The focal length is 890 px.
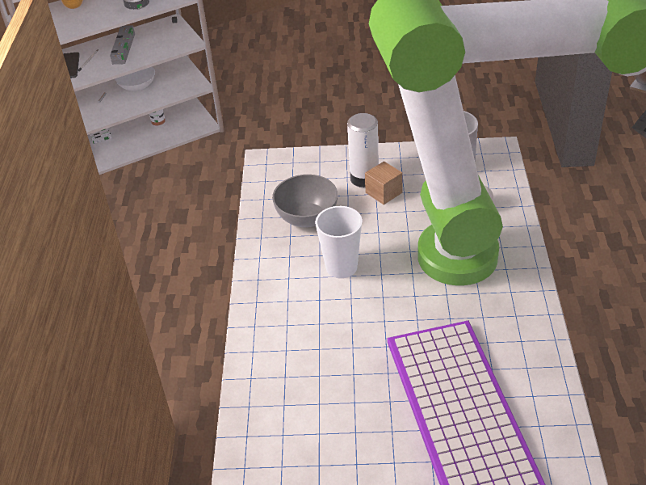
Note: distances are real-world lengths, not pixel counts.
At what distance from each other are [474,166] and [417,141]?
0.347ft

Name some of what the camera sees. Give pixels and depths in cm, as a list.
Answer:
- bowl [304, 199]: 160.0 cm
- cube [383, 183]: 156.1 cm
- cup [339, 247]: 140.5 cm
- can [362, 146]: 155.8 cm

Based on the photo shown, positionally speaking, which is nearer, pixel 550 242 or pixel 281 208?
pixel 281 208

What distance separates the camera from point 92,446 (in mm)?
1669

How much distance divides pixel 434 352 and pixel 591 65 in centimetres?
179.5

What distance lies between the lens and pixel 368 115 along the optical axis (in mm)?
1563

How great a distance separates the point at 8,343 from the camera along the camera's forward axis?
4.250ft

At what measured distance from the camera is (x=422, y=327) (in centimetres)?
137.8

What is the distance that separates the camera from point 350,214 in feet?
4.72

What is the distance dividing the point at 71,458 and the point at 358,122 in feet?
2.52

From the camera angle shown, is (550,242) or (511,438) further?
(550,242)

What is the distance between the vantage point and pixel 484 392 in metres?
1.27

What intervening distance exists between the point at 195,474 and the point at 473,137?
3.987ft

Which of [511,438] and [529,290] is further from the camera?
[529,290]

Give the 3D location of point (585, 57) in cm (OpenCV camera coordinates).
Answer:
(82.4, -57.8, 279.4)

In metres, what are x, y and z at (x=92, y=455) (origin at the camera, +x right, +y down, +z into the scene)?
(-0.431, 0.398, 1.667)

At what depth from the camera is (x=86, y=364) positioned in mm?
1657

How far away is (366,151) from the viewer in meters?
1.57
